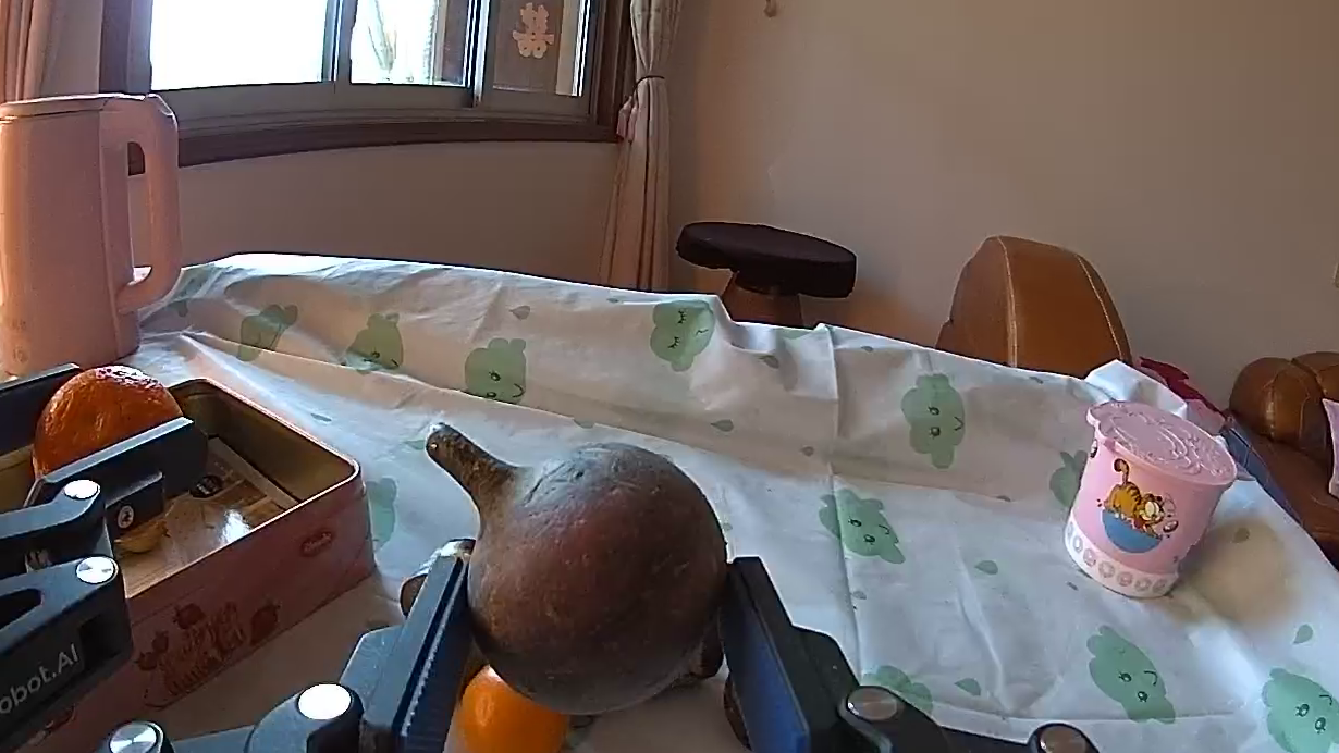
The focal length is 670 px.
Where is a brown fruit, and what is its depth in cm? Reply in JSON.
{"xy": [597, 576], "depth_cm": 9.5}
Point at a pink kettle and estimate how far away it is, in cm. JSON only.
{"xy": [80, 233], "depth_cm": 38.1}
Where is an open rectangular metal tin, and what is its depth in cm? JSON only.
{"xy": [281, 521], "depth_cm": 21.9}
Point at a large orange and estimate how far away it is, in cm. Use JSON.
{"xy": [101, 412], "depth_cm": 13.3}
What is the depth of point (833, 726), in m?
0.069
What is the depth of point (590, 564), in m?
0.095
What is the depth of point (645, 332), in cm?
44.0
